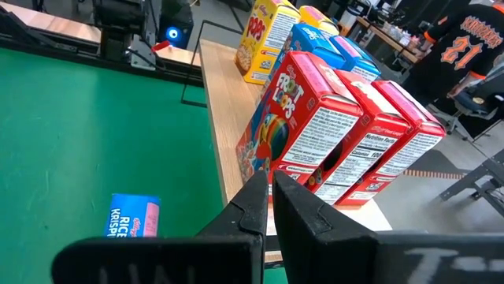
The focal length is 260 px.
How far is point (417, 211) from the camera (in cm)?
201.2
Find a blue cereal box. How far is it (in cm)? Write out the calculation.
Position in the image: (134, 216)
Edges: (110, 215), (158, 218)
Apparent size = √((158 − 110)² + (218 − 215)²) = 48 px
Real size ≈ 3.7 cm
Distance = focal length × real size / apparent size = 260 × 3.7 / 48 = 20.0 cm
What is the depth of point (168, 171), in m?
0.41
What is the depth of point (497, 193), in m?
2.42
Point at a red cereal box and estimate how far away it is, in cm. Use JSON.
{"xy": [309, 111], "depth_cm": 17.6}
